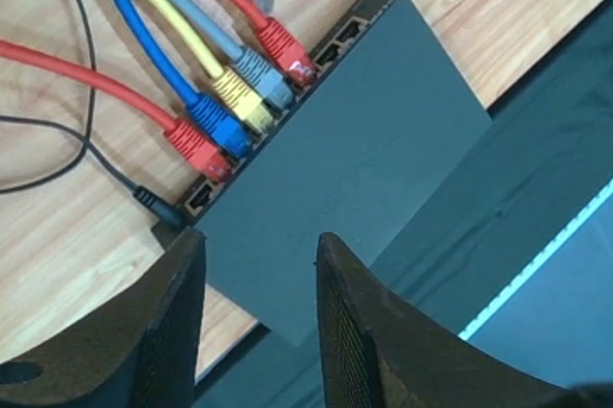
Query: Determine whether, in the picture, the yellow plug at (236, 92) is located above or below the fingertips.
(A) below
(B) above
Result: (B)
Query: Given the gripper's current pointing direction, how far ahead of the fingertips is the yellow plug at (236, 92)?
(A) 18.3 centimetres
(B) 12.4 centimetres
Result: (B)
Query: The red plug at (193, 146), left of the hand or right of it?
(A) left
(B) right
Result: (A)
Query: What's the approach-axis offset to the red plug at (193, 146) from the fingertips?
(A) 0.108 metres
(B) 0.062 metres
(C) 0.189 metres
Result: (A)
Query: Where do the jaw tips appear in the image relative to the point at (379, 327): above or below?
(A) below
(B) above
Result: (B)
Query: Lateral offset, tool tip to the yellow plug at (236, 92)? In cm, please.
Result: Left by 1.1 centimetres.
